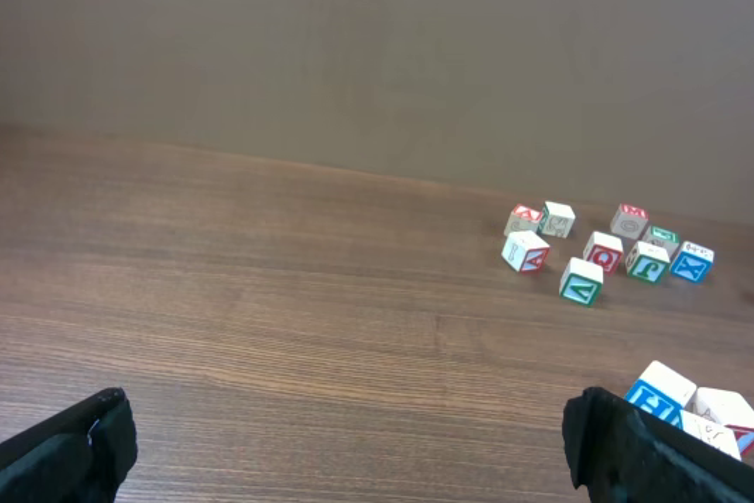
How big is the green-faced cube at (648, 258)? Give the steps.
Physical size ≈ 3.7 cm
Endpoints: (642, 278), (653, 245)
Size in pixels = √((653 - 642)² + (278 - 245)²) = 35 px
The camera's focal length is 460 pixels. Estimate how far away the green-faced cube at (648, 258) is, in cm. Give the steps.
Depth = focal length × physical size / size in pixels = 460 × 3.7 / 35 = 48.6 cm
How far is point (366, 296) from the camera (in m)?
0.392
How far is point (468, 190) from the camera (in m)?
0.606
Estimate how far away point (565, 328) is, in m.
0.393
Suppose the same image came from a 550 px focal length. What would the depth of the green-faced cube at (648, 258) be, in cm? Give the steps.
Depth = focal length × physical size / size in pixels = 550 × 3.7 / 35 = 58.1 cm
